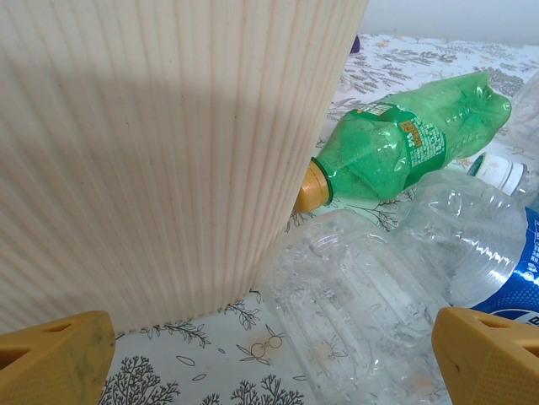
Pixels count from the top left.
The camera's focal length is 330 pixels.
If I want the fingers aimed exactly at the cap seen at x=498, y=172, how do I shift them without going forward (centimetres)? Right by 13 cm, then up by 1 cm
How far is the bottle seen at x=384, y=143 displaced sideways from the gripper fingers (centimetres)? Right by 6 cm
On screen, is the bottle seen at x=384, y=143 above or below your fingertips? Above
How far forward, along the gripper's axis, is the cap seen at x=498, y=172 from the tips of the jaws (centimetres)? Around 11 cm
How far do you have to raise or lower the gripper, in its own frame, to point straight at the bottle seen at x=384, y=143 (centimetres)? Up by 2 cm
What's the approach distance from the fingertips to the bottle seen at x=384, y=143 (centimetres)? Around 12 cm
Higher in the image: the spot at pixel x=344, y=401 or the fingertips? The fingertips
